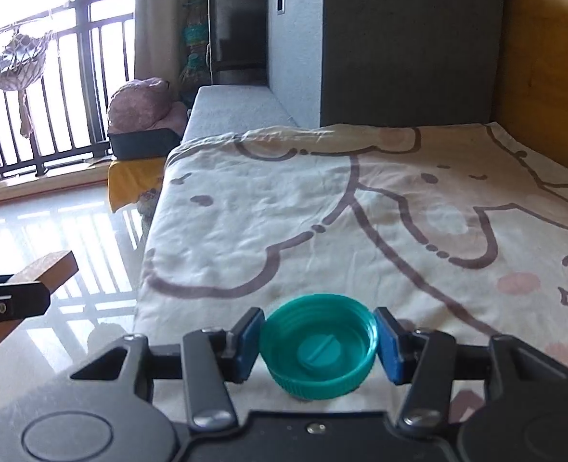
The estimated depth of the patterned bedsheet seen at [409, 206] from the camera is 38.9 cm.
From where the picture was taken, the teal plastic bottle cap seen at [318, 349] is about 13.4 cm away.
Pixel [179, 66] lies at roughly 158.1 cm from the camera.
